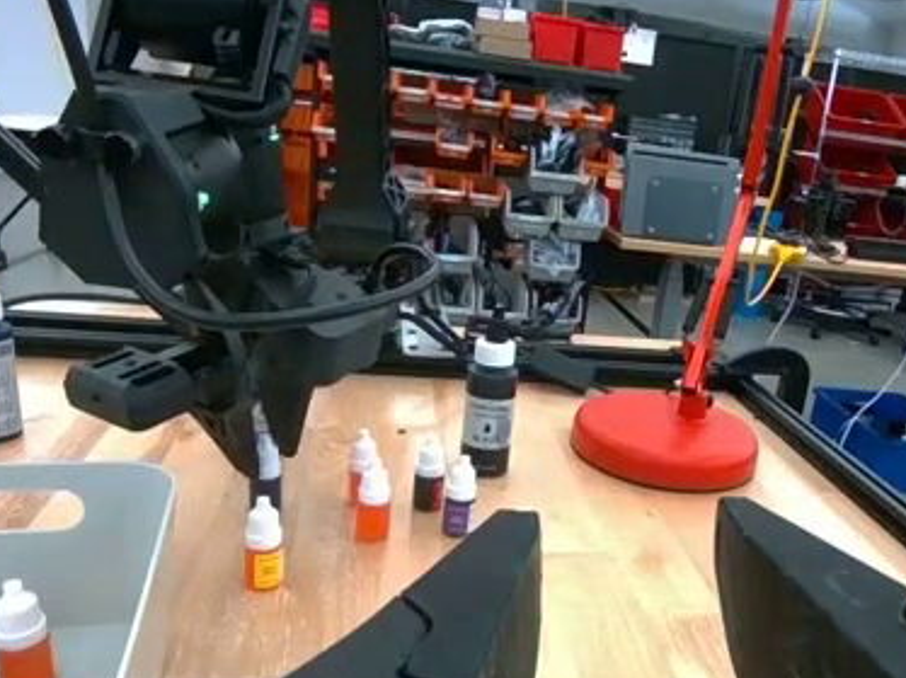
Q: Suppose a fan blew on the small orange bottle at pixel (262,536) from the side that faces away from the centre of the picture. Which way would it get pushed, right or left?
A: right
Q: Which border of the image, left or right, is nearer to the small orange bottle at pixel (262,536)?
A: left
